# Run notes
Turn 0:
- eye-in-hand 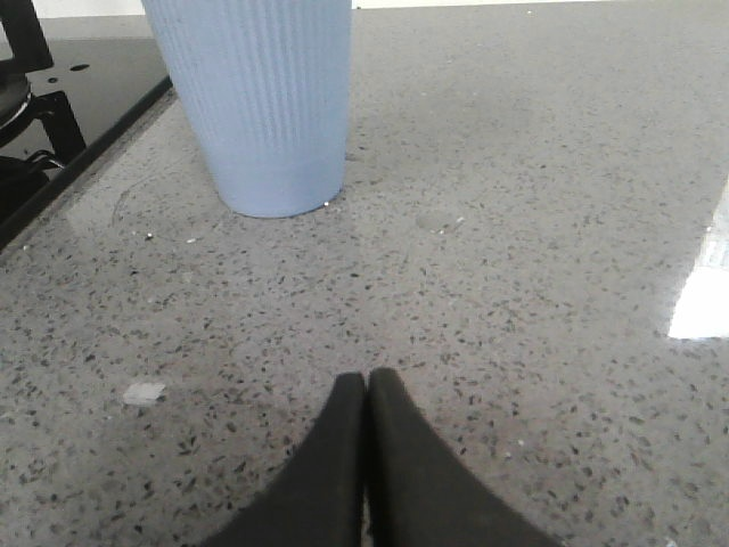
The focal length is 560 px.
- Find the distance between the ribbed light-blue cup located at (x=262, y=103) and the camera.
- 19.6 centimetres.
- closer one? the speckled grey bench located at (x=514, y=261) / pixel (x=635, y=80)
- The speckled grey bench located at (x=514, y=261) is the nearer one.
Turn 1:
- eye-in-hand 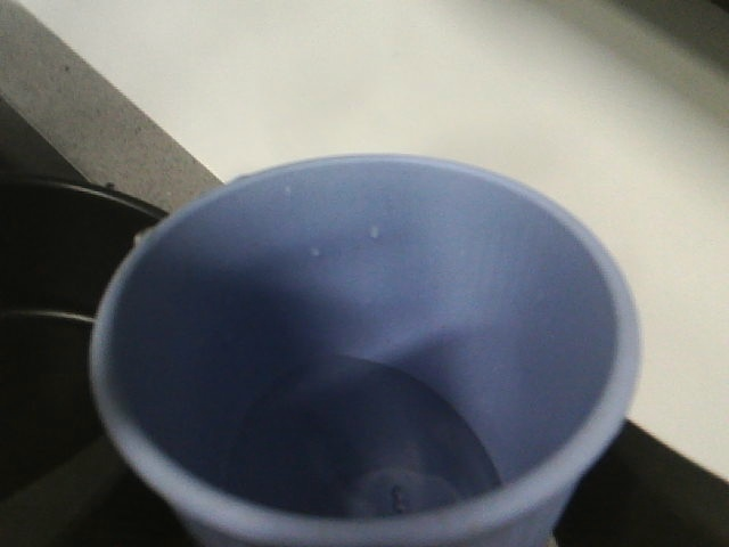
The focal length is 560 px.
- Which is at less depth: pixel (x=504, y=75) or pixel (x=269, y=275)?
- It looks like pixel (x=269, y=275) is nearer.
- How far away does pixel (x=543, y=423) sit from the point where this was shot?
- Maybe 9.6 centimetres.
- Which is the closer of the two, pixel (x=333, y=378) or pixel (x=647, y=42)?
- I'd say pixel (x=333, y=378).
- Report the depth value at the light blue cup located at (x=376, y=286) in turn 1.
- It's roughly 13.8 centimetres from the lens.
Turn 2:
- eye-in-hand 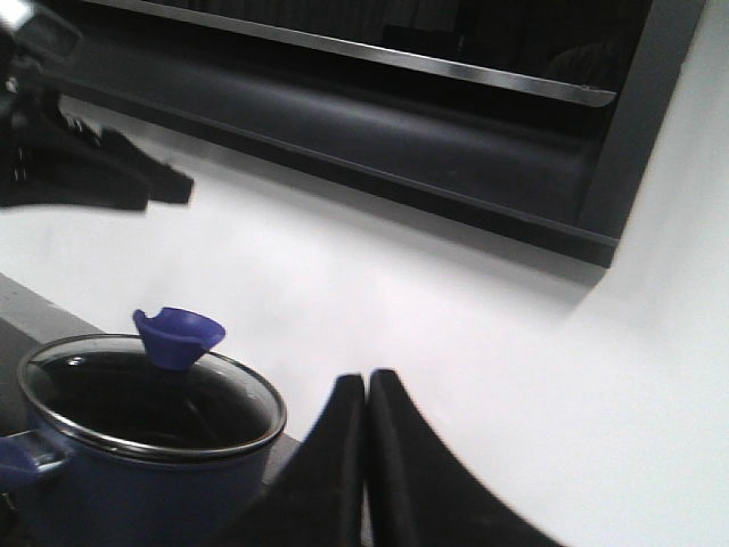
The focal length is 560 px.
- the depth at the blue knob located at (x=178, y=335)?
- Roughly 38.6 centimetres.
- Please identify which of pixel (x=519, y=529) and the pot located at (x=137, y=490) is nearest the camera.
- Pixel (x=519, y=529) is closer.
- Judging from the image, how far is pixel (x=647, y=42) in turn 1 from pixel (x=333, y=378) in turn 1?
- Around 25.8 centimetres, point to point.
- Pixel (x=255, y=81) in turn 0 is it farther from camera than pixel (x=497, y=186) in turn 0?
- Nope
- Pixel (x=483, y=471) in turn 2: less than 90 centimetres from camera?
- Yep
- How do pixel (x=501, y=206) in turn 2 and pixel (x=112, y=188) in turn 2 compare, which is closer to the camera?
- Pixel (x=112, y=188) in turn 2.
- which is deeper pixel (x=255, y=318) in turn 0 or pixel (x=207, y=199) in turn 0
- Looks like pixel (x=207, y=199) in turn 0.
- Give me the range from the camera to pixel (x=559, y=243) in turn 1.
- Close to 11.1 centimetres.
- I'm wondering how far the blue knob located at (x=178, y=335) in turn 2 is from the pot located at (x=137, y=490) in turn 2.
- That's roughly 10.7 centimetres.
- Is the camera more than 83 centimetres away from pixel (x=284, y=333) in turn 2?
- Nope
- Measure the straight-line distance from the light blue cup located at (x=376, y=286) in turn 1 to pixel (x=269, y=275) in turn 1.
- approx 3.0 centimetres
